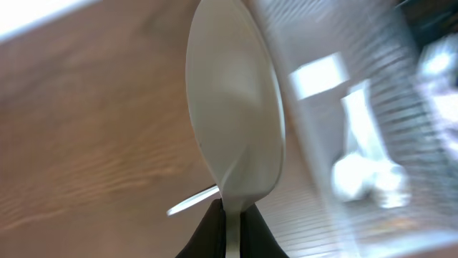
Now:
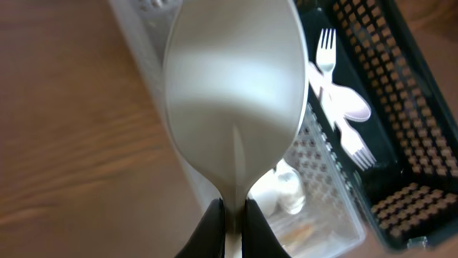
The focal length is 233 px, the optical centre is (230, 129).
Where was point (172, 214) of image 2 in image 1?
[278, 190]
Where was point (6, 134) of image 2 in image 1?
[165, 112]
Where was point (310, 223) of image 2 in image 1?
[406, 219]
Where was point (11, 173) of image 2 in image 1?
[165, 140]
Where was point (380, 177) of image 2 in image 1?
out of view
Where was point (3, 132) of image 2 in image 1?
[163, 111]
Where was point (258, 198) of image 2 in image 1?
[356, 188]
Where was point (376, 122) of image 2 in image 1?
out of view
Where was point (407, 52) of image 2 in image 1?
out of view
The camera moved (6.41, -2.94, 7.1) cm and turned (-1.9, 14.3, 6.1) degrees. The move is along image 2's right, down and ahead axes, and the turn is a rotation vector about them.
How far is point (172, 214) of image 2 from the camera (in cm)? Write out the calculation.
Match in image 1: (278, 190)
Lens distortion: small
Corrected for the turn = (278, 190) rotated by (1.9, -14.3, -6.1) degrees = (225, 178)
Disparity in x = 225 − 172 = 53 px
Pixels from centre = 225 − 230 = -5 px
Depth = (focal length × move right − pixels from centre × move ahead) / disparity = (233 × 6.41 − (-5) × 7.1) / 53 = (1493.53 − (-35.5)) / 53 = 1529.03 / 53 = 28.8 cm
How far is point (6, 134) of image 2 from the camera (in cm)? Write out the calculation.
Match in image 1: (165, 112)
Lens distortion: small
Corrected for the turn = (165, 112) rotated by (1.9, -14.3, -6.1) degrees = (94, 113)
Disparity in x = 94 − 6 = 88 px
Pixels from centre = 94 − 230 = -136 px
Depth = (focal length × move right − pixels from centre × move ahead) / disparity = (233 × 6.41 − (-136) × 7.1) / 88 = (1493.53 − (-965.6)) / 88 = 2459.13 / 88 = 27.9 cm
